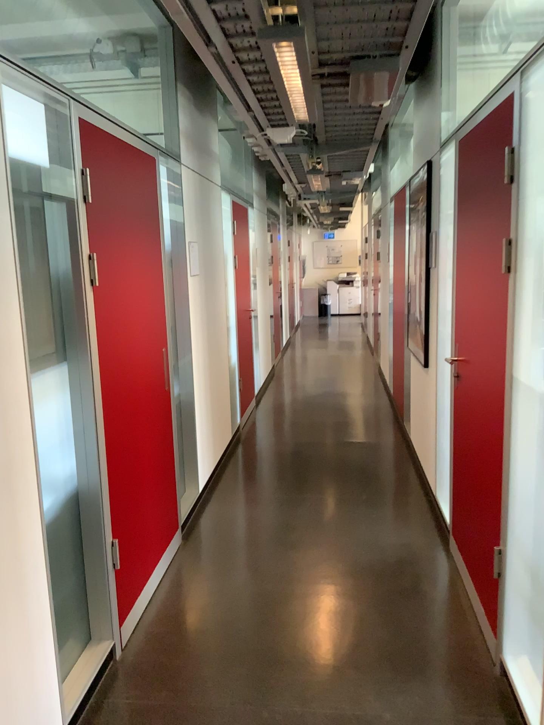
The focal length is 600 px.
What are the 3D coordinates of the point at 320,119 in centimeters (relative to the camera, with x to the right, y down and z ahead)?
(26, -126, 322)

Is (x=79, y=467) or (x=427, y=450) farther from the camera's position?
(x=427, y=450)

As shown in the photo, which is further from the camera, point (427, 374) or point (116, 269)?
point (427, 374)

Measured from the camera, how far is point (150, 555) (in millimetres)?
2926

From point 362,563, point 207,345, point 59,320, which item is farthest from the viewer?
point 207,345

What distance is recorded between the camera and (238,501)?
402 cm

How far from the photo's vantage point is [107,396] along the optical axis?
2416 millimetres

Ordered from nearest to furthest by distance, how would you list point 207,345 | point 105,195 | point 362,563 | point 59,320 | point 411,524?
1. point 59,320
2. point 105,195
3. point 362,563
4. point 411,524
5. point 207,345

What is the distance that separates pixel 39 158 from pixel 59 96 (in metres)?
0.23

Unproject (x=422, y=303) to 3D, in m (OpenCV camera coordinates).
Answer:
(1.04, -0.35, 4.12)

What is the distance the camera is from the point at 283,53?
215cm

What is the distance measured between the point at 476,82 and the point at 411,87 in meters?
0.63

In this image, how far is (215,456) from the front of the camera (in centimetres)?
457

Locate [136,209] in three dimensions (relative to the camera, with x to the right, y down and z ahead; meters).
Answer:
(-0.63, -0.67, 2.79)

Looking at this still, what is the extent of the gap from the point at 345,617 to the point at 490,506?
84cm

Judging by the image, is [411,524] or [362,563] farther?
[411,524]

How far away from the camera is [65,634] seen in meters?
2.15

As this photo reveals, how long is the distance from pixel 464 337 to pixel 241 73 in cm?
148

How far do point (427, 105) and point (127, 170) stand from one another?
2.24m

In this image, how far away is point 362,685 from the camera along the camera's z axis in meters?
2.24

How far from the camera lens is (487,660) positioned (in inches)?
92.6

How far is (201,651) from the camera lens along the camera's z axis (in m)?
2.46

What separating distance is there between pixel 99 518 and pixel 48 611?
1.65 ft
